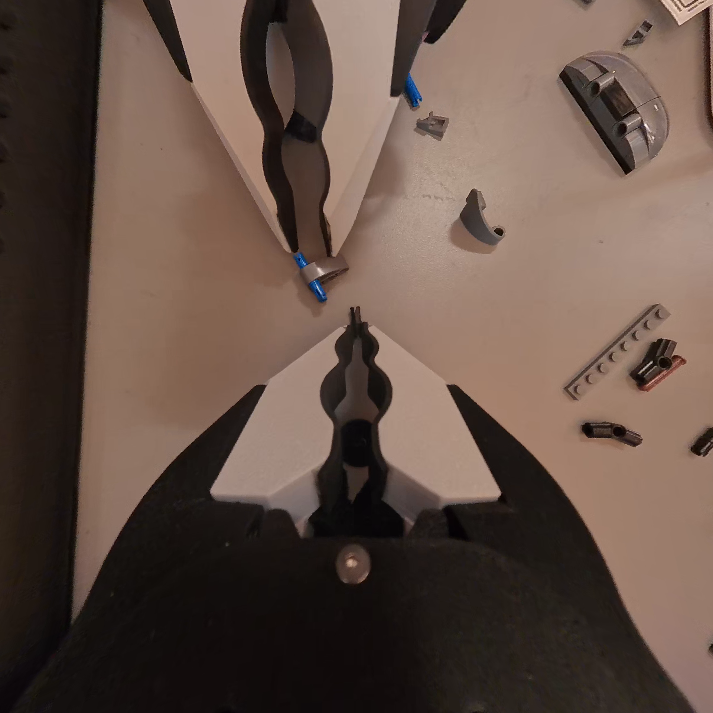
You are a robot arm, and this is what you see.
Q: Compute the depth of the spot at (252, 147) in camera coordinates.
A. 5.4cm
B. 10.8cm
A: B. 10.8cm
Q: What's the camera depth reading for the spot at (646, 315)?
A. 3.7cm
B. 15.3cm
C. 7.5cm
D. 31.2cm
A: B. 15.3cm
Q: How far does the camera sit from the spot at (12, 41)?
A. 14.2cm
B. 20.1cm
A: A. 14.2cm
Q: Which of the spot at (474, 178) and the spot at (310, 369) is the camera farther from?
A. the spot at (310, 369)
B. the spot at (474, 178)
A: B. the spot at (474, 178)
